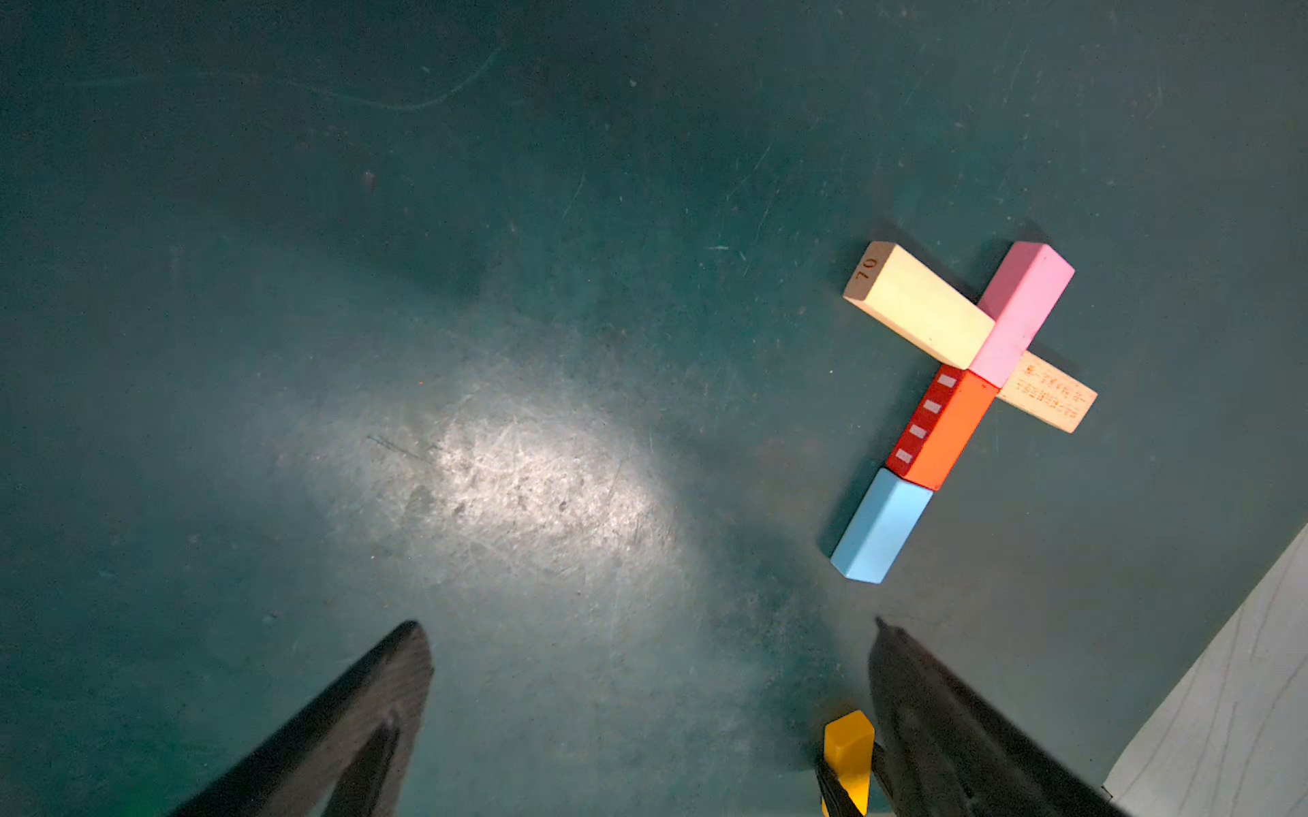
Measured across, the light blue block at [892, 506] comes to 2.9 centimetres.
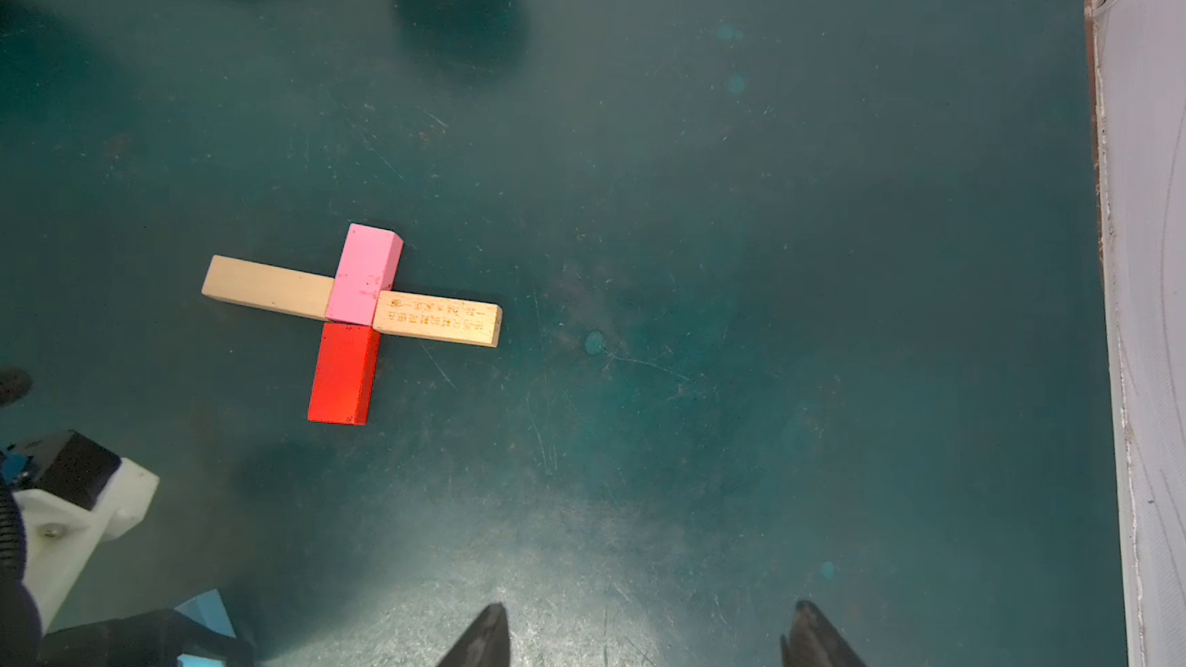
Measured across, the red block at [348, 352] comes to 3.5 centimetres.
